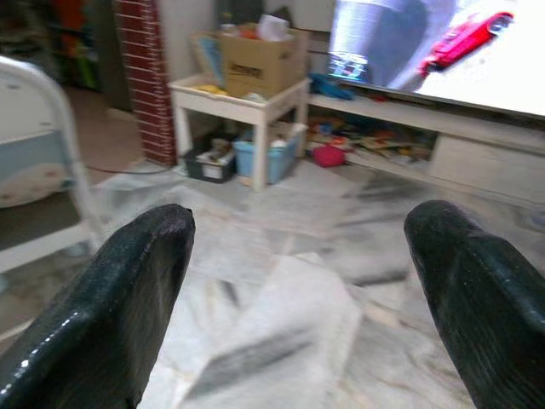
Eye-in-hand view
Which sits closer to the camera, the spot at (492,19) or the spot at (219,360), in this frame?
The spot at (219,360).
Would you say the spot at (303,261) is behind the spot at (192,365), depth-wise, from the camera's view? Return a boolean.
True
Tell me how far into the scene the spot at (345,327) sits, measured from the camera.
96.7 cm.
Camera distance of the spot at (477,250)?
7.0 cm.
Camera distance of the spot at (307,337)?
93.8 cm.
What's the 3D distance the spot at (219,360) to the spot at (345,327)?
35.3 cm.
